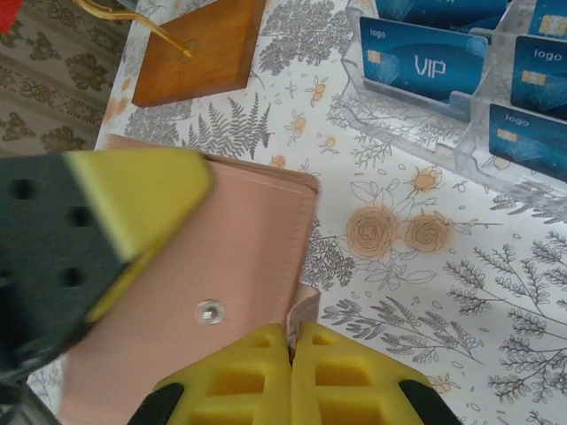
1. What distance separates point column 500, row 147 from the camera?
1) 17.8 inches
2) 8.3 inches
2)
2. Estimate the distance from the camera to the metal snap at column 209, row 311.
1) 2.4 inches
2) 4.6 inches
2)
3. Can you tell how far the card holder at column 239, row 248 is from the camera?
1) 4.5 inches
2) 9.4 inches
1)
